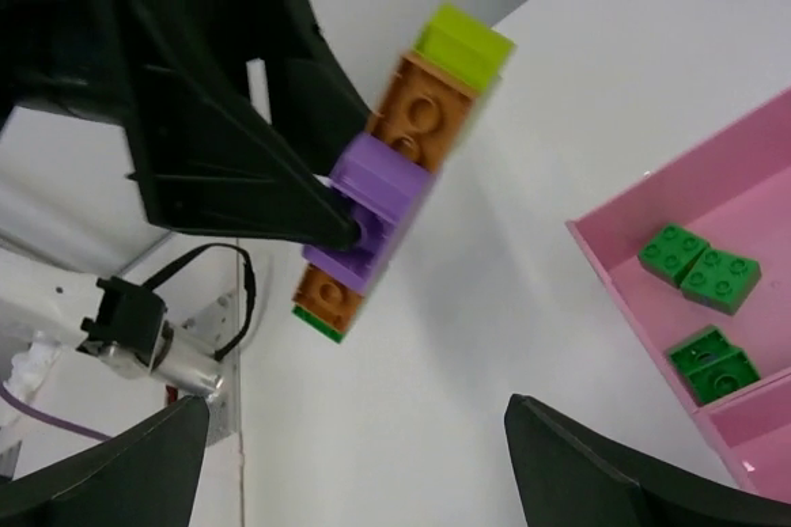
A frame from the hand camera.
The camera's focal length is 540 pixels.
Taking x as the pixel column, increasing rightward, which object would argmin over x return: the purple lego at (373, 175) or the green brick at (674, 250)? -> the purple lego
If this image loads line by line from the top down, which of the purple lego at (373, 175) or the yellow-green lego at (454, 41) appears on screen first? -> the yellow-green lego
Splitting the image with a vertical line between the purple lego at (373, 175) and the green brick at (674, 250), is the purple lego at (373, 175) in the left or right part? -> left
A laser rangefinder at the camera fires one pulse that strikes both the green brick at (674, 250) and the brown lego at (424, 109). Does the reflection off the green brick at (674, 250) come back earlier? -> no
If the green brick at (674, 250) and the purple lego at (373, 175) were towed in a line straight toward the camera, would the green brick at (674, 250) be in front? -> no
